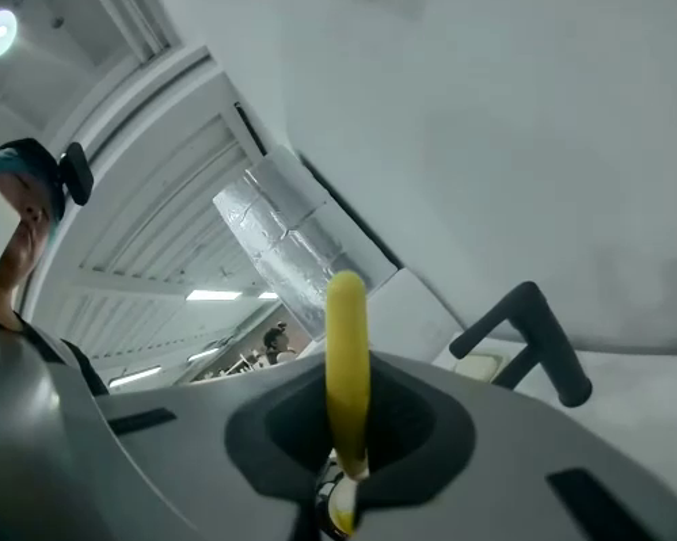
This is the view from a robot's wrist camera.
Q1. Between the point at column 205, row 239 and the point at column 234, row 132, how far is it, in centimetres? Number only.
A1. 151.1

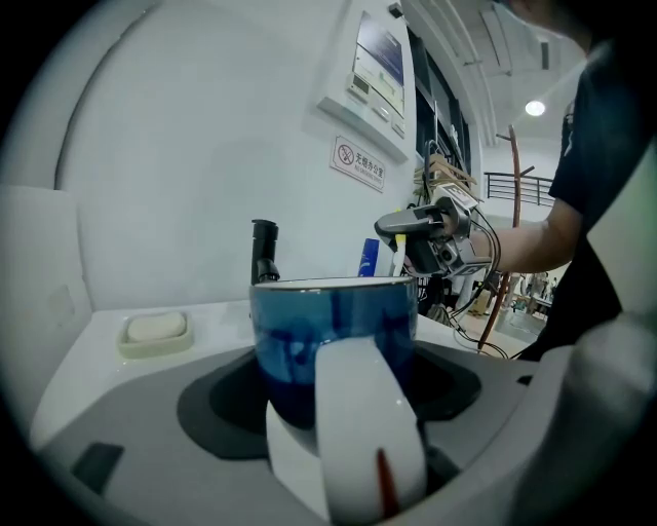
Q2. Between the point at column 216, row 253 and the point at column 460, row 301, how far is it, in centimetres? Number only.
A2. 134.2

